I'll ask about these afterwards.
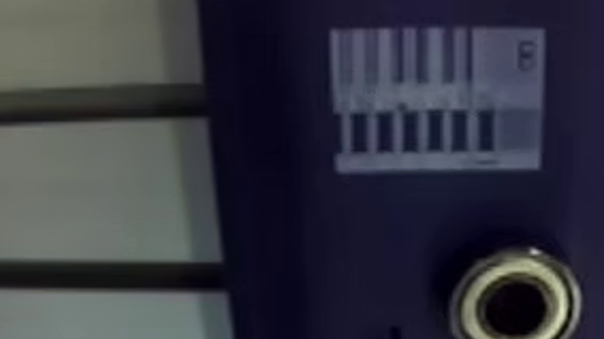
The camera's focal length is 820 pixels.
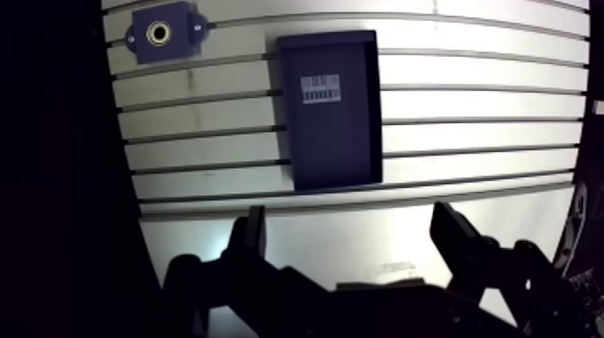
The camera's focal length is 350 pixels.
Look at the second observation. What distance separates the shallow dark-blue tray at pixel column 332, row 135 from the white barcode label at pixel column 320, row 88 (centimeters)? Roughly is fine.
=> 7
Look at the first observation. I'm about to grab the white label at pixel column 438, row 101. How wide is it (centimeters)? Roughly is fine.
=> 4
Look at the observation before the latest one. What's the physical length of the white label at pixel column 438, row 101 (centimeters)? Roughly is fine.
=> 5
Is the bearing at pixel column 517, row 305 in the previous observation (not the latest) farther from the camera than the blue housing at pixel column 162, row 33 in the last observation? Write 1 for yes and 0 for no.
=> 0
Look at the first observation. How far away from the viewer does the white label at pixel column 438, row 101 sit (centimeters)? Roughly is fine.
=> 19
